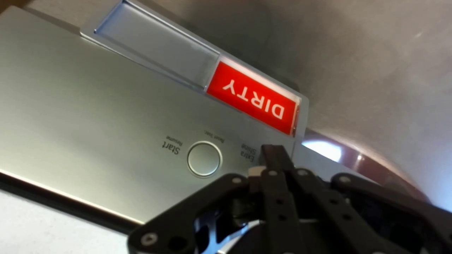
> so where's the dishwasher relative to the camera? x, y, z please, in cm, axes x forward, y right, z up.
(15.5, -7.3, 1.0)
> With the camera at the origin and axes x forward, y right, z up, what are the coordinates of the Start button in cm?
(16.5, -1.5, -1.9)
